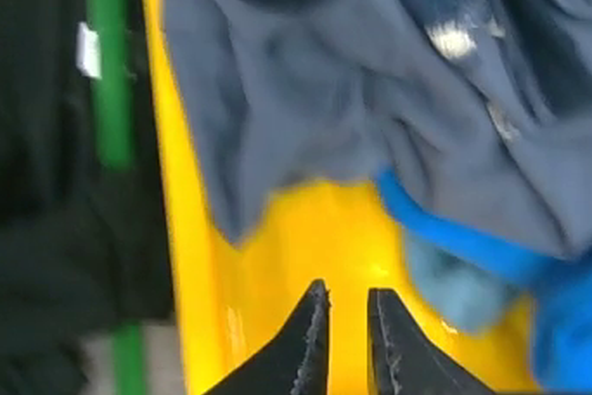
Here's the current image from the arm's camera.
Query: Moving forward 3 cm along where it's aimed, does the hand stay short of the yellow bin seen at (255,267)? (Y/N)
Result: Y.
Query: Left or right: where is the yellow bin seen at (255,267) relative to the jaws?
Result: Left.
